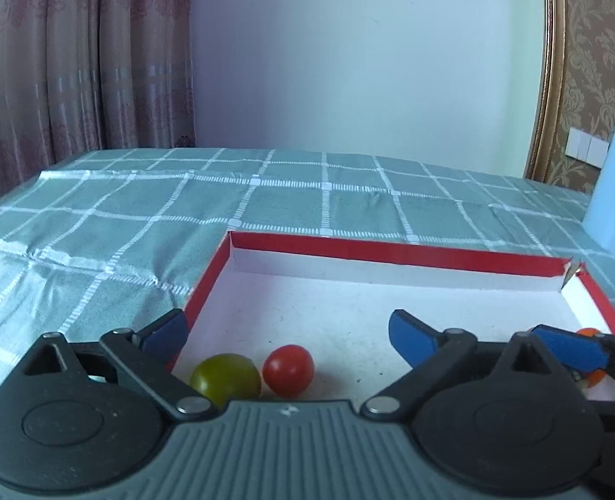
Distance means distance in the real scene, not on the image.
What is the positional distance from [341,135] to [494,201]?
719 millimetres

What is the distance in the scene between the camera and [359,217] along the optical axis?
0.35m

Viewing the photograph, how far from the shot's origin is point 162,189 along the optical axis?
1.224 ft

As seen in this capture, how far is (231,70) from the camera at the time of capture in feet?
3.34

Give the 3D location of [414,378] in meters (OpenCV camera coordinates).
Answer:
(0.027, 0.032, 0.072)

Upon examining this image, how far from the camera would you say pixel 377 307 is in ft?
0.73

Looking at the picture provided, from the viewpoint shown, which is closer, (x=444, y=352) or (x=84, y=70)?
(x=444, y=352)

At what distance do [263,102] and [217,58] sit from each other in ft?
0.84

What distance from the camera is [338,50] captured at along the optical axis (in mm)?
895

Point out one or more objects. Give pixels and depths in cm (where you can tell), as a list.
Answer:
- orange fruit (592, 333)
- green tomato (225, 378): 13.3 cm
- shallow red-rimmed box (384, 249): 23.8 cm
- red tomato (289, 369): 14.6 cm

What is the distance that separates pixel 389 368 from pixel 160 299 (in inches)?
6.37

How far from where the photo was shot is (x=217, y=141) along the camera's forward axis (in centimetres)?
117.9

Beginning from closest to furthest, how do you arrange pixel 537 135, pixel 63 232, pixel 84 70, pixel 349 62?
pixel 63 232 → pixel 84 70 → pixel 537 135 → pixel 349 62

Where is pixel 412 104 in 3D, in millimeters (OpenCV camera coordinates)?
(342, -460, 920)

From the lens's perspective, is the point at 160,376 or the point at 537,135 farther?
the point at 537,135

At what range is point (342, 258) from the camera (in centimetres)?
24.0

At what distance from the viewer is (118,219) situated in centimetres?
30.6

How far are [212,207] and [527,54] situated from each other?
1035 millimetres
